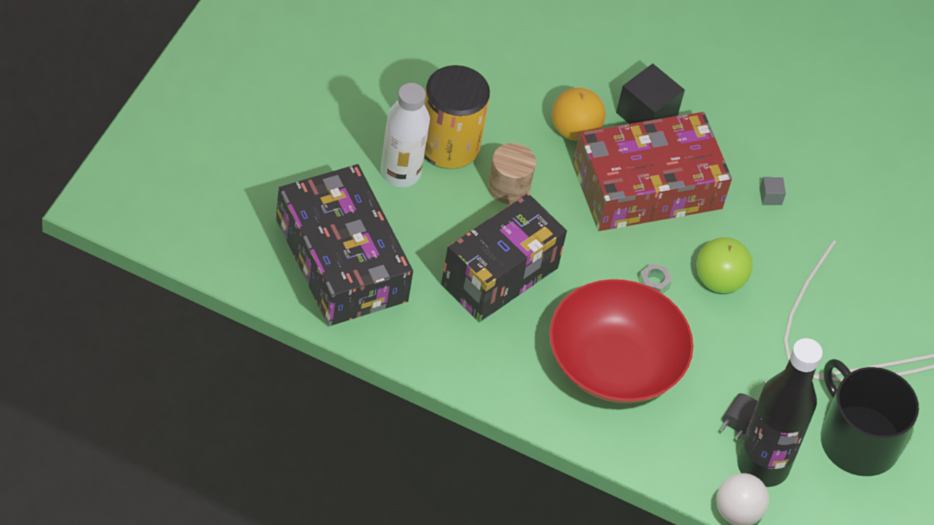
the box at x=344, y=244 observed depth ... 3.01 metres
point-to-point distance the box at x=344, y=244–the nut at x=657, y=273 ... 0.37 metres
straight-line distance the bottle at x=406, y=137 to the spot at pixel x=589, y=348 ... 0.32 metres
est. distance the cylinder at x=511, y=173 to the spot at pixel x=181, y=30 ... 0.45 metres
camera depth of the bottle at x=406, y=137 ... 3.07 metres
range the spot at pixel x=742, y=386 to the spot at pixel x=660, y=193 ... 0.25 metres
